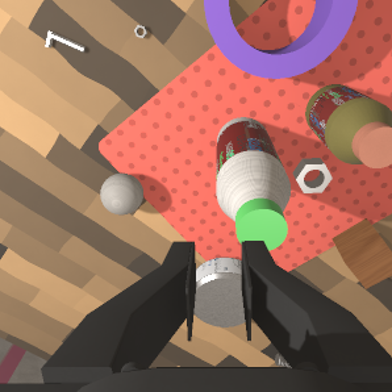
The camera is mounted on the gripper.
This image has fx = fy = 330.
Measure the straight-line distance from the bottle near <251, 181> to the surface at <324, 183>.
0.153 meters
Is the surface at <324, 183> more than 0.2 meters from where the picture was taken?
yes
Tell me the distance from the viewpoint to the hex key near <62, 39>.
0.296 meters
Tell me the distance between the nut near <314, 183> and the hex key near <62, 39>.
0.278 meters
